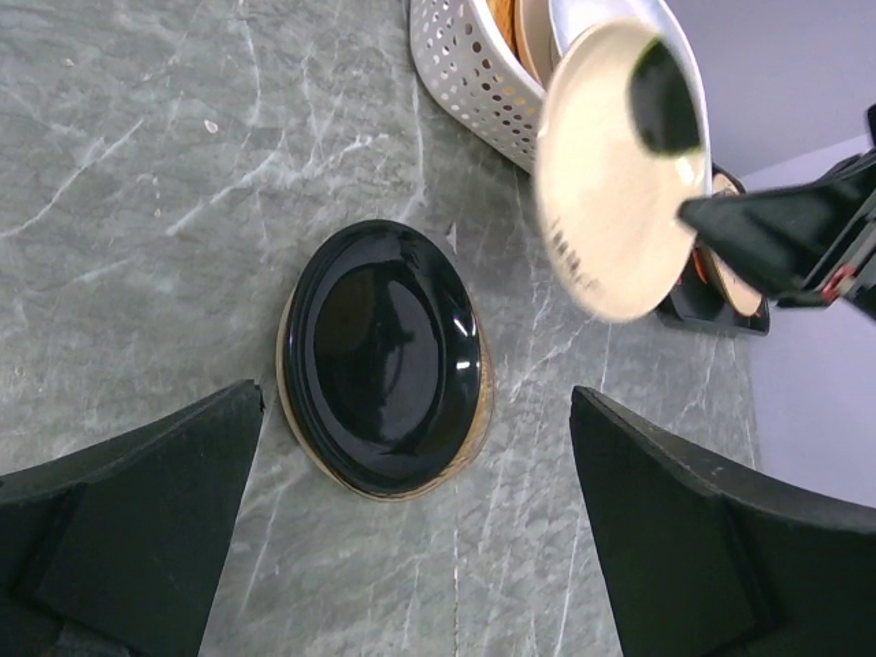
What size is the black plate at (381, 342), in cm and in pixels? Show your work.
True size: about 14.8 cm
Opposite edges: (381, 221), (381, 494)
Apparent size = 494 - 221 = 273 px
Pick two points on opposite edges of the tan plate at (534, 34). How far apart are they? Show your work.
True size: about 2.5 cm
Opposite edges: (517, 44), (551, 42)
Apparent size = sqrt((551 - 517)^2 + (44 - 42)^2) = 34 px
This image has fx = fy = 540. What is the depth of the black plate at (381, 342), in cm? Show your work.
Depth = focal length * true size / apparent size = 540 * 14.8 / 273 = 29.3 cm
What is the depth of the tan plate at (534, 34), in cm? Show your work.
Depth = focal length * true size / apparent size = 540 * 2.5 / 34 = 39.7 cm
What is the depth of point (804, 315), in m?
0.774
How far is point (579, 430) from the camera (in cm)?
13.8
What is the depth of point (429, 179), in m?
0.387
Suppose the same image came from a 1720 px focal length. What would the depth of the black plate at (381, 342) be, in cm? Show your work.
Depth = focal length * true size / apparent size = 1720 * 14.8 / 273 = 93.2 cm
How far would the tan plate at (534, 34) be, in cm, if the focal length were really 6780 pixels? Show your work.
Depth = focal length * true size / apparent size = 6780 * 2.5 / 34 = 498.5 cm
